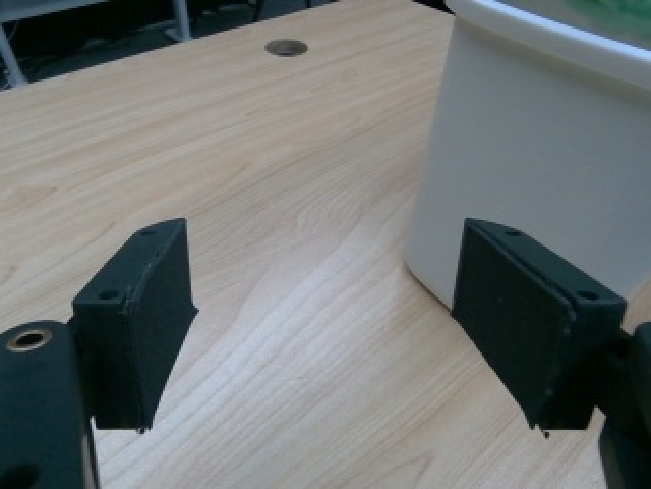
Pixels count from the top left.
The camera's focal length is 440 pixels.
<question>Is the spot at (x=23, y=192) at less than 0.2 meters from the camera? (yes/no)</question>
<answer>No</answer>
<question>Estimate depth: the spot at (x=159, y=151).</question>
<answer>0.345 meters</answer>
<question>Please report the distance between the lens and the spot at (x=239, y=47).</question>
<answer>0.496 meters</answer>
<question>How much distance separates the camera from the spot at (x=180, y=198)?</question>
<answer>0.307 meters</answer>
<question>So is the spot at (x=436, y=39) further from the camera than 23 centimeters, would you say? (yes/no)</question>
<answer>Yes</answer>
